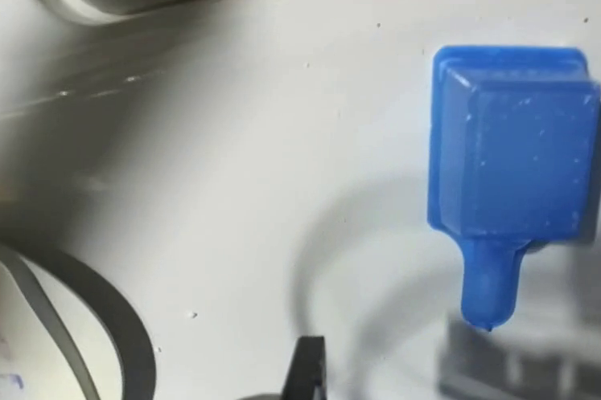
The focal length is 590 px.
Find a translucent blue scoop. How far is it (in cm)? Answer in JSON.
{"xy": [517, 94], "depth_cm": 20.0}
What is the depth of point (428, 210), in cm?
26.0
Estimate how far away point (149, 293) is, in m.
0.270
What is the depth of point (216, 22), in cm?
23.2
